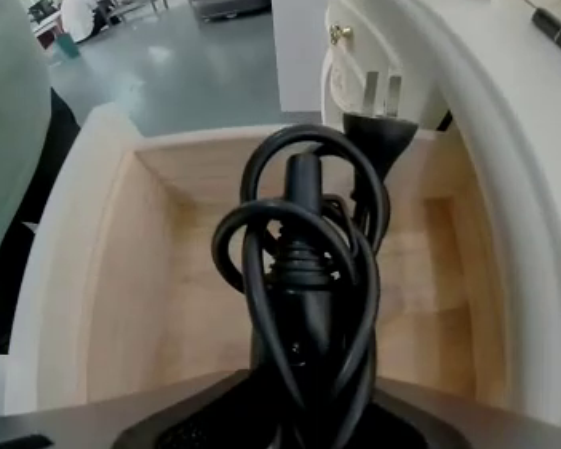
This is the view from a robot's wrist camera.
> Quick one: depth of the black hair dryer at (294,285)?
about 3.5 inches
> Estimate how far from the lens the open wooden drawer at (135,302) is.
about 5.9 inches
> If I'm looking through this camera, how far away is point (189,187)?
about 7.5 inches
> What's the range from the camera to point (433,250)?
about 6.8 inches
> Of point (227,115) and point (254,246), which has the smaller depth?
point (254,246)
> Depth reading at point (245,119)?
about 47.3 inches
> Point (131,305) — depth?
about 5.7 inches
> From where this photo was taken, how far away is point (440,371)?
about 5.3 inches
